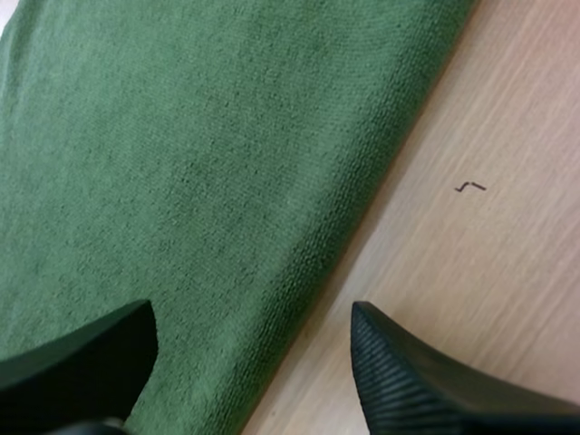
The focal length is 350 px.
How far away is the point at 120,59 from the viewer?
232mm

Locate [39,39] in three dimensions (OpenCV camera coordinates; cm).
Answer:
(-21.4, -15.2, 29.3)

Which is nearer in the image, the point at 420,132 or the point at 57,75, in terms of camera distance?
the point at 420,132

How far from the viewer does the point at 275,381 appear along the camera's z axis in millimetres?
145

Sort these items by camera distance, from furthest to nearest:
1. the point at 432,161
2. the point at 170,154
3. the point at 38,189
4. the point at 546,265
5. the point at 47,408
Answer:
the point at 38,189, the point at 170,154, the point at 432,161, the point at 546,265, the point at 47,408

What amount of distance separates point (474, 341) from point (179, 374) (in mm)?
129

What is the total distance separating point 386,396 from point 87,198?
21.6cm

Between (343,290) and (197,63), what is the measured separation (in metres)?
0.149

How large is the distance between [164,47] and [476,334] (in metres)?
0.222

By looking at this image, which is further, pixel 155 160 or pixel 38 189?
pixel 38 189

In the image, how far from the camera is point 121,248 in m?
0.200

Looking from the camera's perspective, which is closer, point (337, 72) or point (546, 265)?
point (546, 265)

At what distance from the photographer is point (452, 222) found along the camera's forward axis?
12.4cm

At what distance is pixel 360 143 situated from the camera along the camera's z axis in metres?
0.139

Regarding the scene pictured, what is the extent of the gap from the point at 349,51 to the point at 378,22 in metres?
0.016

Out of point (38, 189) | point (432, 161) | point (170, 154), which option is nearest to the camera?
point (432, 161)

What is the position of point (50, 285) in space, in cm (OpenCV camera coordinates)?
(-15.8, 4.2, 22.5)

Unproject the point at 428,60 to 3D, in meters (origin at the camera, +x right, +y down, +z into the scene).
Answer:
(0.051, -0.060, 0.132)

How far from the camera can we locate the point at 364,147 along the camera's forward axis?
0.452 feet

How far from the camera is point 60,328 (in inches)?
8.35

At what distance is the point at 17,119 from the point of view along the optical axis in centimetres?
28.8

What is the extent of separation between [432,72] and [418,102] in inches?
0.48

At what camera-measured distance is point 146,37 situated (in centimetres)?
22.2
